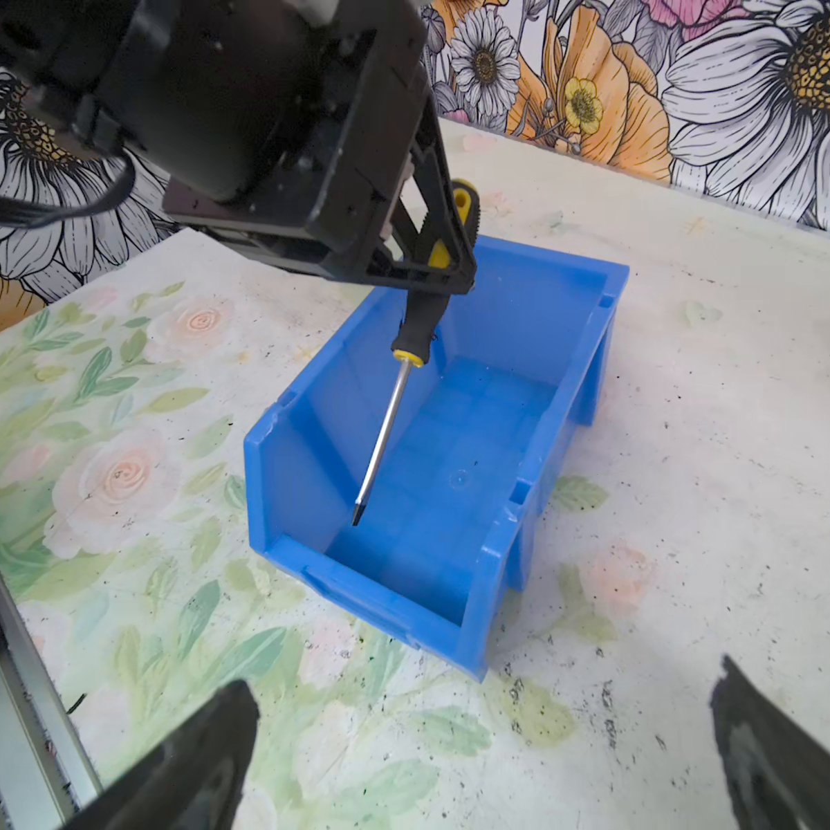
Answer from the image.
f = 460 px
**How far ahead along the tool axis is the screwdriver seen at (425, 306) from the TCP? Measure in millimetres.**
147mm

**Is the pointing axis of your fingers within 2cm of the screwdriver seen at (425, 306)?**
No

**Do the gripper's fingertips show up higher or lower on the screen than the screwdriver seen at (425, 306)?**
Lower

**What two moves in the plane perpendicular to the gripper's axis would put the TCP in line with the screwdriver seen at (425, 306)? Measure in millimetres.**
Left: 24mm, then up: 43mm

